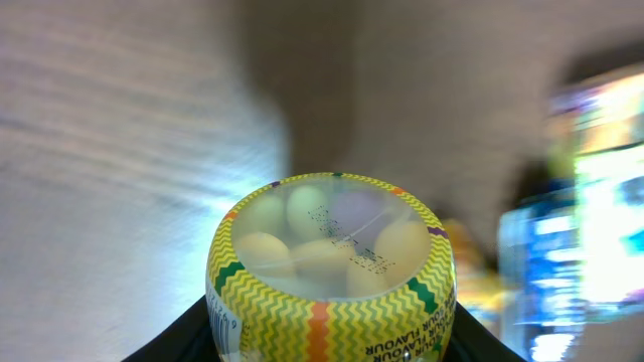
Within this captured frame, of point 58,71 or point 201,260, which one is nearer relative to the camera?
point 58,71

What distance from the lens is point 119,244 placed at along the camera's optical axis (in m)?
0.185

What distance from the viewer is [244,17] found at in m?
0.157

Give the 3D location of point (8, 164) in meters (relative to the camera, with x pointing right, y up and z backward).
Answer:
(-0.162, 0.009, -0.165)

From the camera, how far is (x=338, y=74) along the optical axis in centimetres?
17.0

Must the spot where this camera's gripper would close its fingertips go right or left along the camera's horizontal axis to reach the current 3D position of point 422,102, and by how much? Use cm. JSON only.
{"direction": "right", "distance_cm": 5.5}

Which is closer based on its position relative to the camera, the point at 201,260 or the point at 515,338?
the point at 201,260

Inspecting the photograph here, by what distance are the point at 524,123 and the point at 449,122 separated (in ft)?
0.155

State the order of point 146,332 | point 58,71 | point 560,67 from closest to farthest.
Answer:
point 58,71 < point 560,67 < point 146,332

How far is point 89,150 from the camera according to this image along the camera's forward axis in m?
0.168

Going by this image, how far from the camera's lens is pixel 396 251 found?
0.068 metres

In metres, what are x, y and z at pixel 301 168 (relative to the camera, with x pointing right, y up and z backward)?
(-0.013, 0.007, -0.183)

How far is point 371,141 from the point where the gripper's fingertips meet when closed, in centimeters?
10.8

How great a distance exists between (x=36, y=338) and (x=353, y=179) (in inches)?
9.16

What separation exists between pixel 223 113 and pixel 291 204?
105 millimetres

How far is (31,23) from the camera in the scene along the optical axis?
0.148 m

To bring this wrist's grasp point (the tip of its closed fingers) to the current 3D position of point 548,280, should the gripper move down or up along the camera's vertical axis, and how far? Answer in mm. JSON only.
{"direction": "down", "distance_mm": 26}

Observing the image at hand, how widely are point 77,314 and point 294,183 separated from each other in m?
0.193

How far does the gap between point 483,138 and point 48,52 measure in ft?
0.750

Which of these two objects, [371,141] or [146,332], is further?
[146,332]

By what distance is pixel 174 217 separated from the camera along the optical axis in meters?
0.184

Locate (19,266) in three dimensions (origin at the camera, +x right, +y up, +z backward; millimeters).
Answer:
(-172, -48, -183)

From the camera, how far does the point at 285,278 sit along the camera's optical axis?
2.47 inches

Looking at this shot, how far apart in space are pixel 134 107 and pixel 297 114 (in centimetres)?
8.2

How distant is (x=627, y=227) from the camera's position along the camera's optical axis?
182 millimetres

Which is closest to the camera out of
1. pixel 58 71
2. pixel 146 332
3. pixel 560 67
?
pixel 58 71

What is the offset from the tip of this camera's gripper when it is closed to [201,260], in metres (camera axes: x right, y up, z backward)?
(-0.072, -0.014, -0.099)
